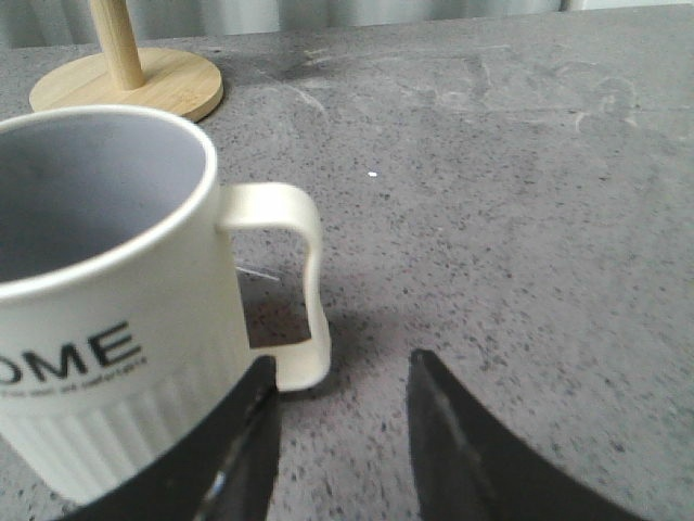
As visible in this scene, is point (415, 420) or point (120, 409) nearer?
point (415, 420)

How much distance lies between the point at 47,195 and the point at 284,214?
0.261 ft

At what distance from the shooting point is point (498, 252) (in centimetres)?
25.2

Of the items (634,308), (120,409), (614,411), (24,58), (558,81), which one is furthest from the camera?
(24,58)

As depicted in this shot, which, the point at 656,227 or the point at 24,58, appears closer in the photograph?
the point at 656,227

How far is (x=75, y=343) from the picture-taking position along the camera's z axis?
0.113 m

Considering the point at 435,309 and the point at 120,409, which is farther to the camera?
the point at 435,309

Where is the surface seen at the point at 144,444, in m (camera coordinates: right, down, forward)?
(-0.053, 0.052, 0.142)

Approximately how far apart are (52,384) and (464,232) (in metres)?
0.195

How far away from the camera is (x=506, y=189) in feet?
0.958

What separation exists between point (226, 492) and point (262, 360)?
0.141ft

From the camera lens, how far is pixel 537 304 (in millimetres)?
227

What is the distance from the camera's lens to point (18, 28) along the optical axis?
475mm

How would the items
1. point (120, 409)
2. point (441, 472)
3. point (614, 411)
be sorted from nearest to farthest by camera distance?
point (441, 472) → point (120, 409) → point (614, 411)

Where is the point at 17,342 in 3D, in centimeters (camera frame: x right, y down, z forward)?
(-6.5, 1.9, 10.8)

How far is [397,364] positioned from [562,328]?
0.070 meters

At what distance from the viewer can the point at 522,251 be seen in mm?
253

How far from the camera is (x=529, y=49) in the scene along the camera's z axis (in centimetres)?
44.2

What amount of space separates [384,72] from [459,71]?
0.188 feet

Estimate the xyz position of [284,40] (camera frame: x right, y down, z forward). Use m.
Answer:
(-0.052, -0.181, 0.469)

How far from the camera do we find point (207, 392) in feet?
0.494

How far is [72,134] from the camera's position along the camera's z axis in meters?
0.158

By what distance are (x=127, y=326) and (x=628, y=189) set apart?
0.268 metres
